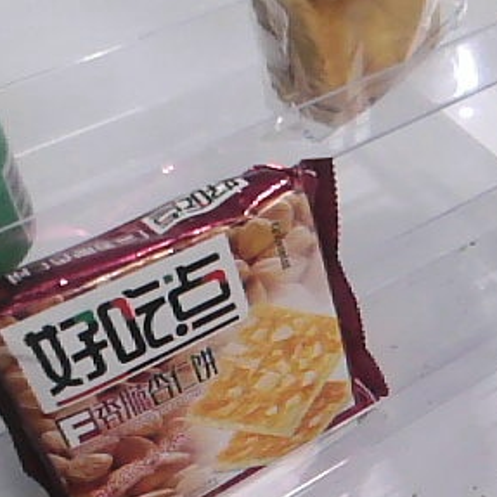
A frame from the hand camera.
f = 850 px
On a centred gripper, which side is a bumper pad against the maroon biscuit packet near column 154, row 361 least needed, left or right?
Right.
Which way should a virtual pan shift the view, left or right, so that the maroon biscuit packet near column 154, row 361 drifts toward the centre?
Left.
